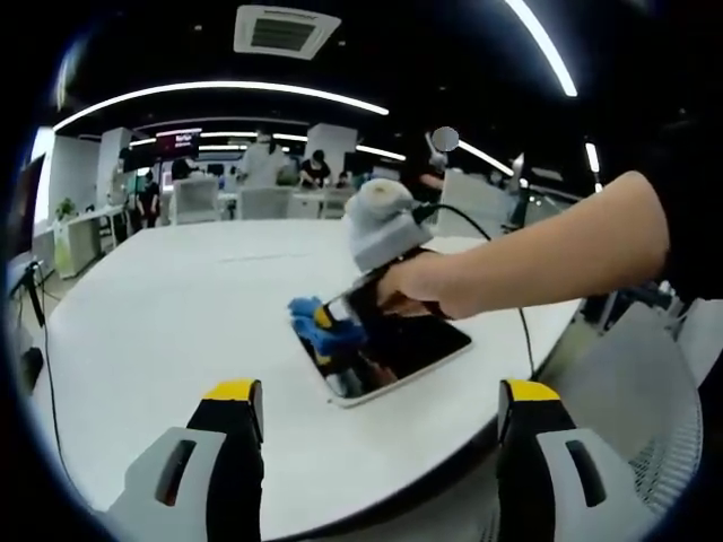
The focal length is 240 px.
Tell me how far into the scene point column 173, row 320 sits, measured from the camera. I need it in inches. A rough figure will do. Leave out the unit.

10

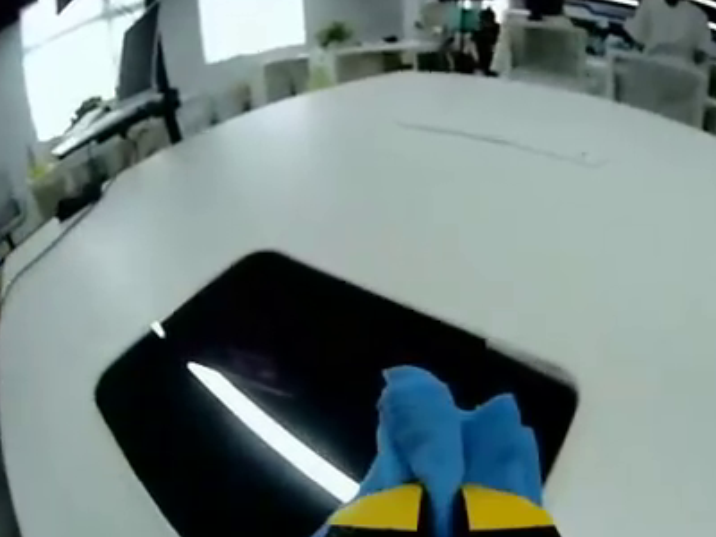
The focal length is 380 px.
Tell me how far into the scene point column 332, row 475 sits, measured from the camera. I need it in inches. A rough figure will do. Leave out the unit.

5

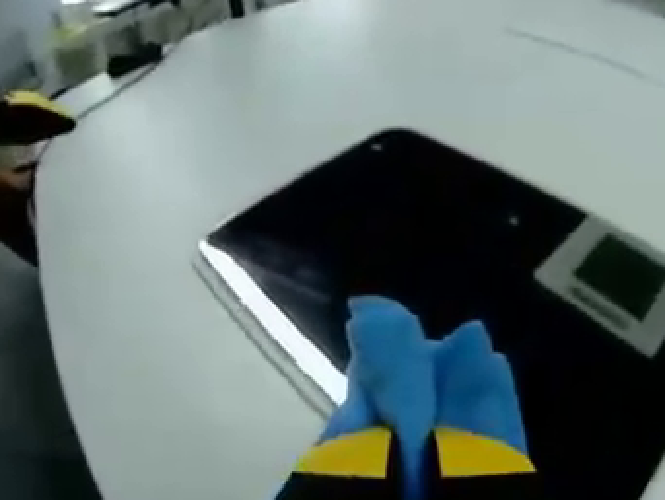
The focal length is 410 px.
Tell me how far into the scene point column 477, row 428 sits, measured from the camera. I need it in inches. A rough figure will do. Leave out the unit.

4

